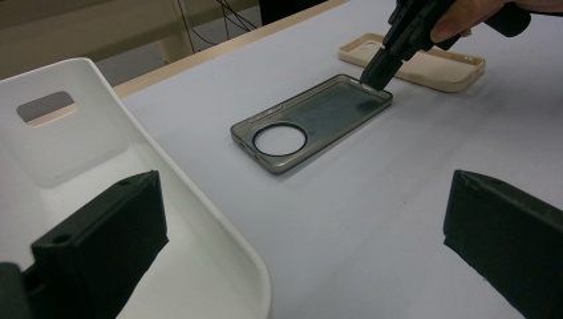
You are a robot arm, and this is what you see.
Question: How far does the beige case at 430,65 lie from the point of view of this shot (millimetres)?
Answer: Roughly 362 mm from the viewpoint.

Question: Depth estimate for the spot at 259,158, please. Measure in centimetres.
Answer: Approximately 27.1 cm.

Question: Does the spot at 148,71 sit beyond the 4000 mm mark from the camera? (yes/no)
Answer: no

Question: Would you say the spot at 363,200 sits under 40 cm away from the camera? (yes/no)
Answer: yes

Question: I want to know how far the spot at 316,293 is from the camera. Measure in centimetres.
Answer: The depth is 17.8 cm.

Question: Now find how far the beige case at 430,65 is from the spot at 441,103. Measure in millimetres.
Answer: My estimate is 79 mm.

